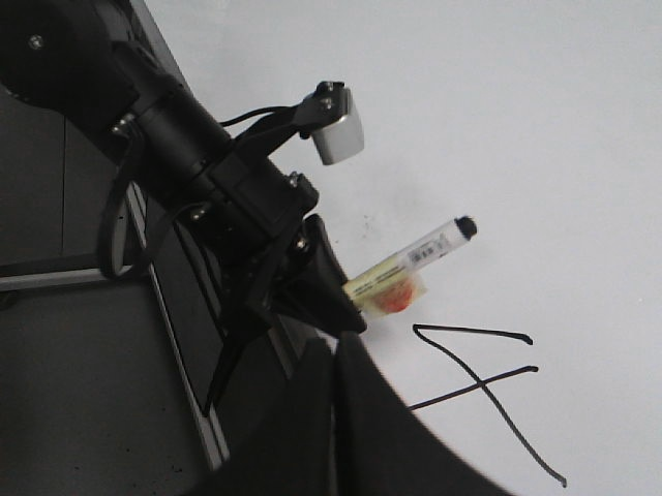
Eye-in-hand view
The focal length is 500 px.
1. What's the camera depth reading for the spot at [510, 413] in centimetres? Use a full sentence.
The camera's distance to the spot at [510, 413] comes out to 32.9 cm.
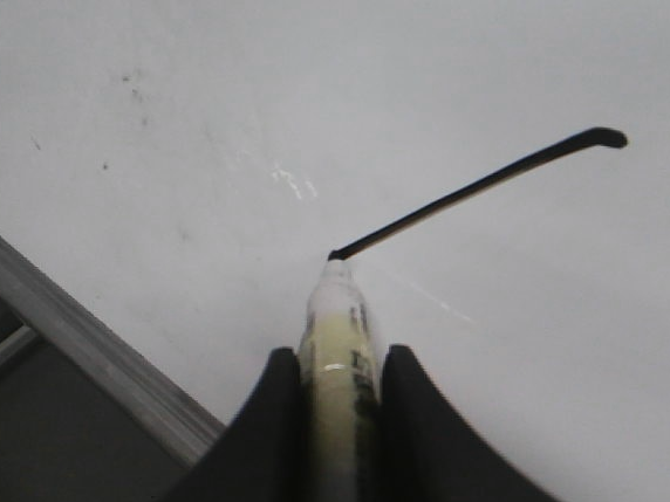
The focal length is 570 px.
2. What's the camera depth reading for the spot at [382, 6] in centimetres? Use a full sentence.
The camera's distance to the spot at [382, 6] comes out to 16.4 cm.
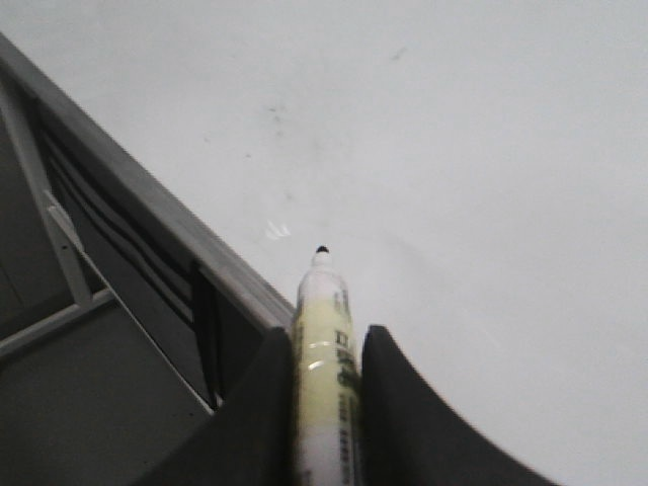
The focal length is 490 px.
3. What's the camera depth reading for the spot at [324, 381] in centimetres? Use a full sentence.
The camera's distance to the spot at [324, 381] comes out to 10.8 cm.
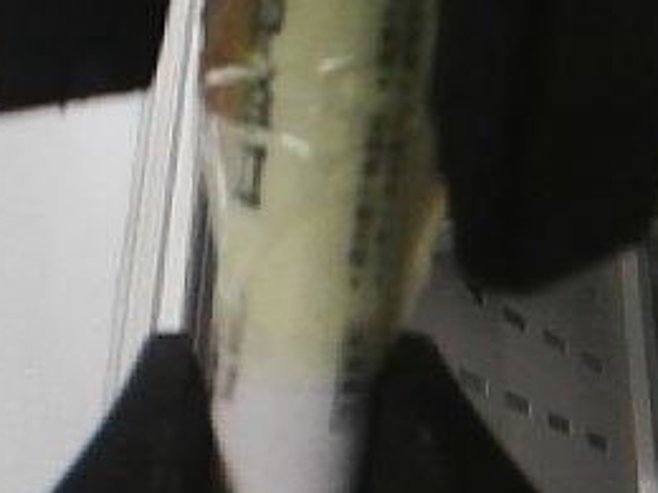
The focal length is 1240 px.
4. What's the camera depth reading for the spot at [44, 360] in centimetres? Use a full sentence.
The camera's distance to the spot at [44, 360] comes out to 31.4 cm.
